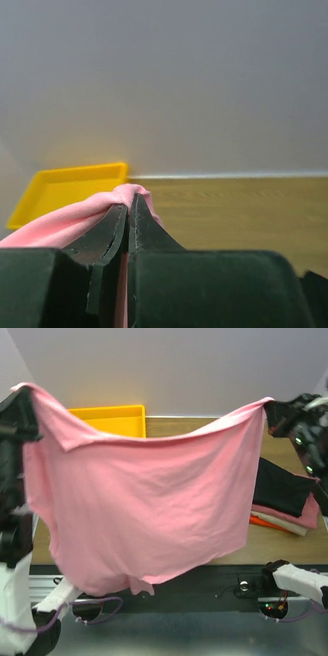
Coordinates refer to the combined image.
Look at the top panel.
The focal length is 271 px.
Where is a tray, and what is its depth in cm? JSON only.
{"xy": [68, 188], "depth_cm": 97.0}
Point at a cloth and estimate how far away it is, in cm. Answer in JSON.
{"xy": [64, 222], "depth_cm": 14.8}
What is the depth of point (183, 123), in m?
0.699
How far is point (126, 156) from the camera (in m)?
0.848
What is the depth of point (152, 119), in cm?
71.5
